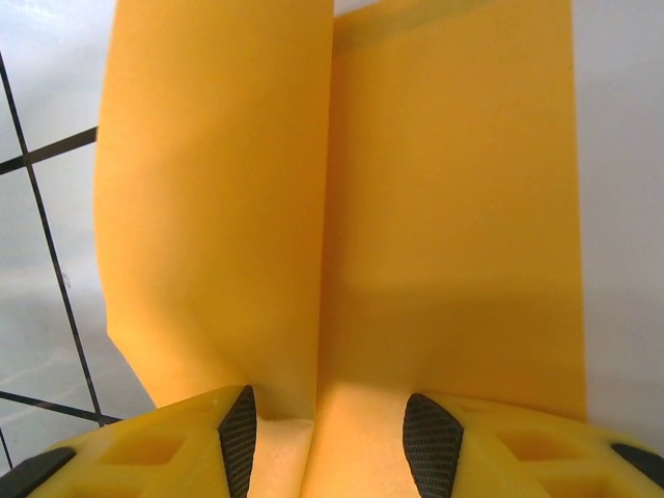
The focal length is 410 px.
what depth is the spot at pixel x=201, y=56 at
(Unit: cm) From where the picture was taken, the spot at pixel x=201, y=56 is about 8.5 centimeters away.
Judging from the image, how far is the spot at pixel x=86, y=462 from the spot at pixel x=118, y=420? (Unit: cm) The spot at pixel x=86, y=462 and the spot at pixel x=118, y=420 sit about 9.2 centimeters from each other.
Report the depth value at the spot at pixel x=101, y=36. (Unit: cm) The spot at pixel x=101, y=36 is at a depth of 10.2 centimeters.
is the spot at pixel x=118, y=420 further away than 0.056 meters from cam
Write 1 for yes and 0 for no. 1
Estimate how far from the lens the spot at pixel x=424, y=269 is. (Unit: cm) The spot at pixel x=424, y=269 lies at roughly 7.4 centimeters from the camera.
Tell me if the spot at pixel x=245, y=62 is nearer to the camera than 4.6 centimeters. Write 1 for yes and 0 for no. 0
